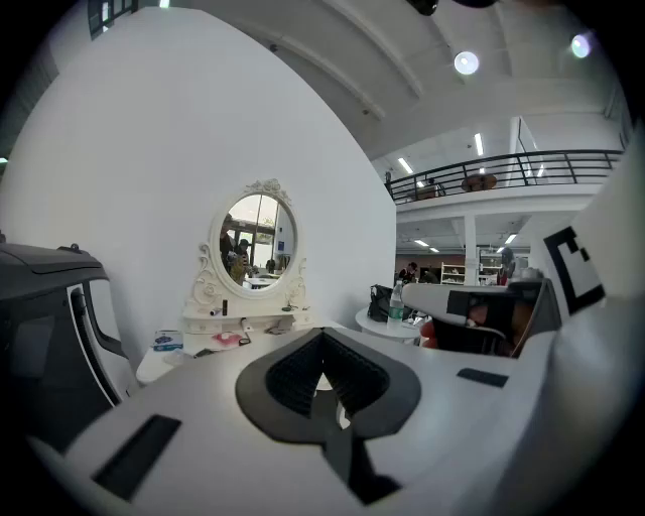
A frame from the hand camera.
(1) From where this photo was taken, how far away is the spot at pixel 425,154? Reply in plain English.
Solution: The spot at pixel 425,154 sits 380.0 centimeters from the camera.
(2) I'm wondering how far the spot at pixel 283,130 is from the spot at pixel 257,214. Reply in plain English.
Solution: The distance of the spot at pixel 257,214 from the spot at pixel 283,130 is about 62.6 centimeters.
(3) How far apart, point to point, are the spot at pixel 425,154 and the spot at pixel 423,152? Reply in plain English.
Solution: Straight-line distance, the spot at pixel 425,154 to the spot at pixel 423,152: 10.6 centimeters.
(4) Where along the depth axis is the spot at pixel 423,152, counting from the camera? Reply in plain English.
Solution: Seen from the camera, the spot at pixel 423,152 lies at a depth of 376.7 centimeters.
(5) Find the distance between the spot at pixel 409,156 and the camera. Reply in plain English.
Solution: The estimated depth of the spot at pixel 409,156 from the camera is 412.4 centimeters.
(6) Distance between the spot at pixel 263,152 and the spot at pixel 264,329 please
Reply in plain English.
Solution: The straight-line distance between the spot at pixel 263,152 and the spot at pixel 264,329 is 99.7 centimeters.
